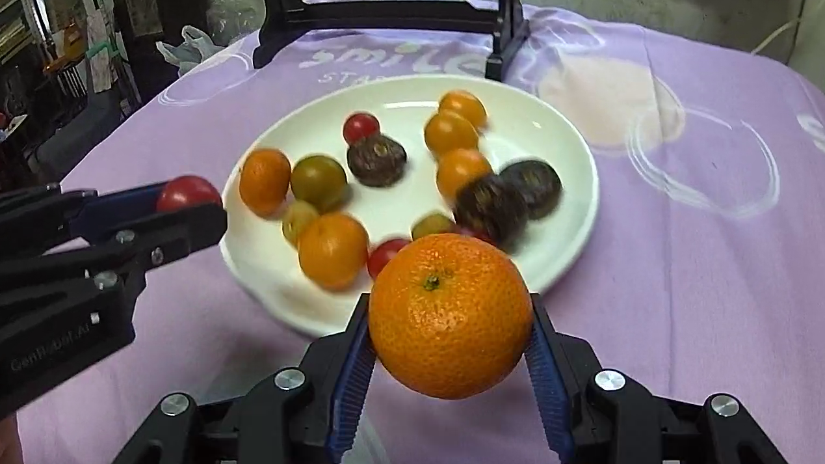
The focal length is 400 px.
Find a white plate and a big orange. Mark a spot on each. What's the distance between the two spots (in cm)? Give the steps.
White plate: at (526, 127), depth ~ 30.9 cm
Big orange: at (450, 306), depth ~ 9.2 cm
Gap across the image ~ 10.3 cm
Depth gap = 30.9 - 9.2 = 21.7 cm
Total distance = sqrt(gap across the image**2 + depth gap**2) = sqrt(10.3**2 + 21.7**2) = 24.0 cm
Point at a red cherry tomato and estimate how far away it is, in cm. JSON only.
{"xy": [183, 192], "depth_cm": 13.4}
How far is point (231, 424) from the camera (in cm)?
6.5
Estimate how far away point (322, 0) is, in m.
0.61
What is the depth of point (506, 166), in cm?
26.0
